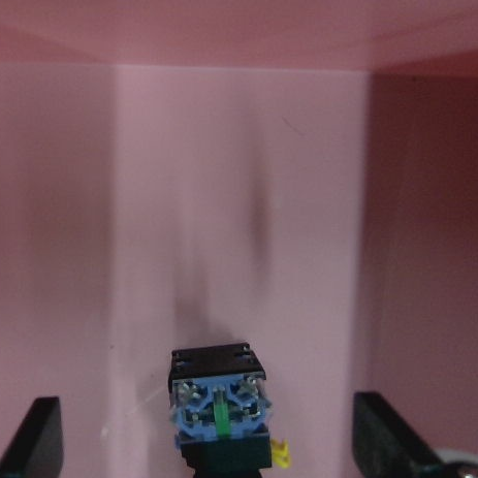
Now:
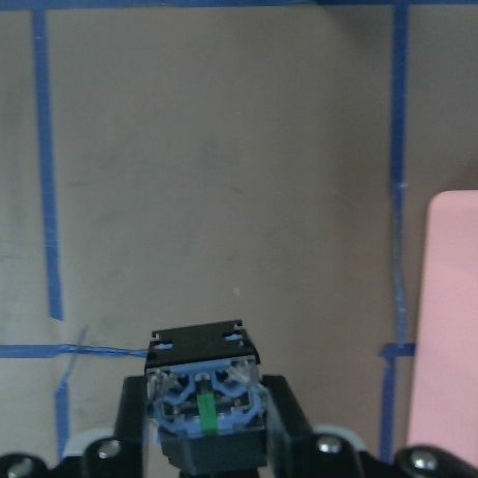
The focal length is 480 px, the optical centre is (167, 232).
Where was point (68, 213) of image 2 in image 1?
out of view
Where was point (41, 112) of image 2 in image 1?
out of view
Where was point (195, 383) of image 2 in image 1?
moved
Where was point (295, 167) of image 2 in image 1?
out of view
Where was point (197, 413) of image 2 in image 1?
moved
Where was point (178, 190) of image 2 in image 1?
out of view
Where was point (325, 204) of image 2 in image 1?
out of view
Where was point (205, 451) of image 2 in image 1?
moved
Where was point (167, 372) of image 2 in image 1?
moved
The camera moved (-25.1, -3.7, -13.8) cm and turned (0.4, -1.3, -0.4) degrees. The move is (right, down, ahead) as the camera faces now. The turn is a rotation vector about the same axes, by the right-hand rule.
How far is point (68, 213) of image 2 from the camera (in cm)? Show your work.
Same point in image 1: out of view, so can't triangulate
Depth by eye ≈ 32.8 cm
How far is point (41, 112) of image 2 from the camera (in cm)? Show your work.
Same point in image 1: out of view, so can't triangulate
Depth by eye ≈ 31.9 cm
